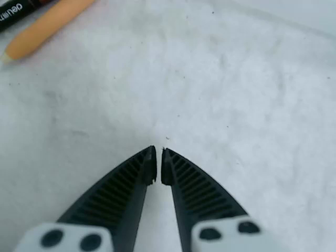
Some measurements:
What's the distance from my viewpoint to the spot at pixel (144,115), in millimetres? Estimated at 168 mm.
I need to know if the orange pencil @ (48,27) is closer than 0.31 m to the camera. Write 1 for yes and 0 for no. 1
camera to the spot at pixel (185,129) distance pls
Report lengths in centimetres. 16.9 cm, roughly.
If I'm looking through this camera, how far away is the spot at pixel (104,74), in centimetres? Roughly 17.0 cm from the viewpoint.
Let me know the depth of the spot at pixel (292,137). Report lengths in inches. That's 6.9 in.
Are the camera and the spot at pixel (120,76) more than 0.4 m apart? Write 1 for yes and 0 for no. 0
